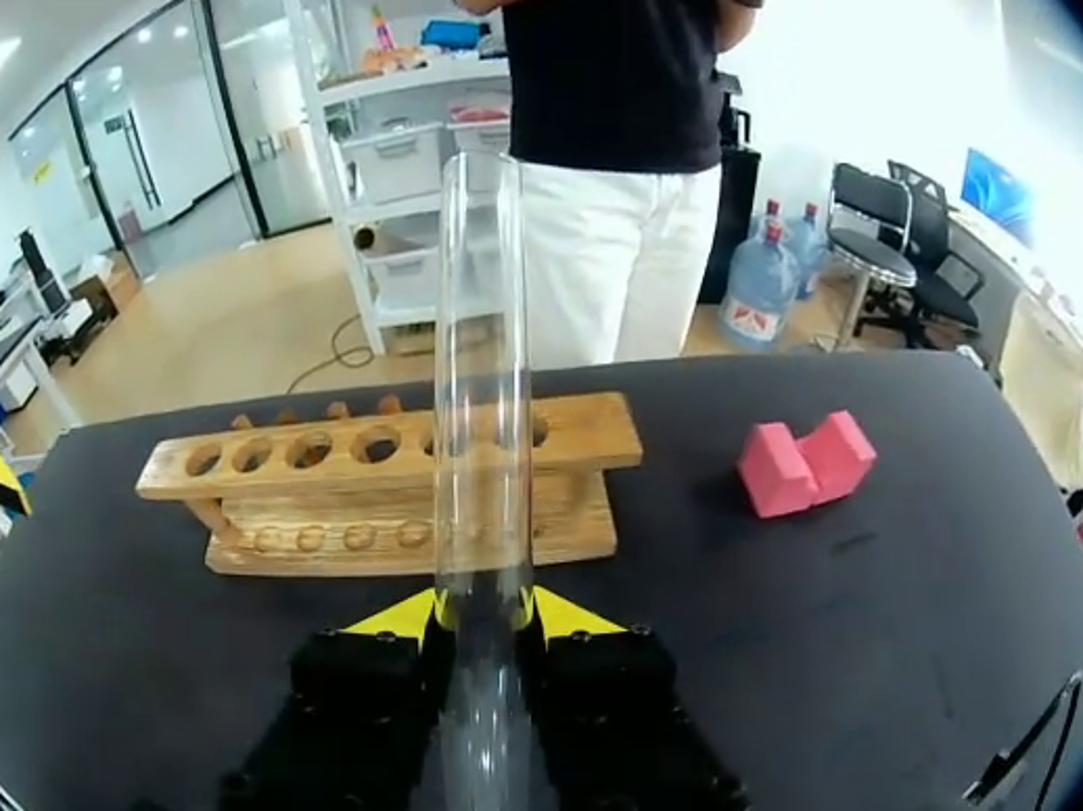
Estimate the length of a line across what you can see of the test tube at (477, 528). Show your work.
Physical size ~ 2.1 cm
Edges: (436, 529), (530, 528)
Size in the image = sqrt((530 - 436)**2 + (529 - 528)**2) = 94 px
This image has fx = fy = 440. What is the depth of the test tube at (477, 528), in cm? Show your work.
Distance from the camera = focal length * physical size / size in the image = 440 * 2.1 / 94 = 9.8 cm
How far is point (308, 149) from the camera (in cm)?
252.1
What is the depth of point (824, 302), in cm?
174.6
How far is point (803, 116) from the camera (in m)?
1.24
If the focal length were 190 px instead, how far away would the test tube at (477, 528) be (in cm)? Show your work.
Distance from the camera = focal length * physical size / size in the image = 190 * 2.1 / 94 = 4.2 cm
